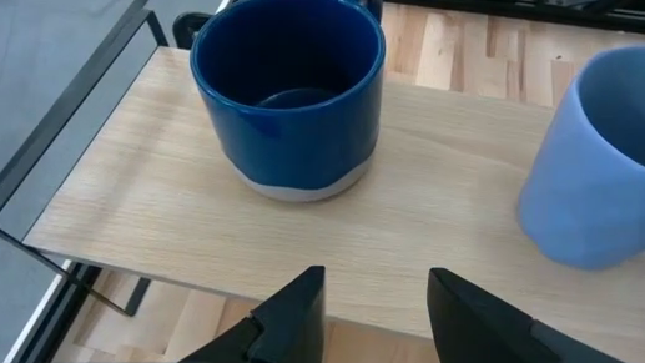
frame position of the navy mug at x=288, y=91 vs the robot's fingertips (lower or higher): higher
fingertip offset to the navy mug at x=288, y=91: left by 2 inches, then up by 1 inch, then forward by 9 inches
